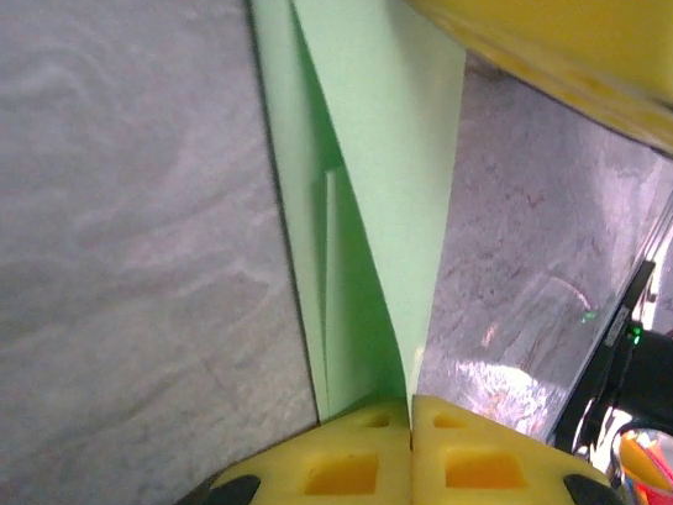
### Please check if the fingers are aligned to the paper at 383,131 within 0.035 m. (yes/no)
no

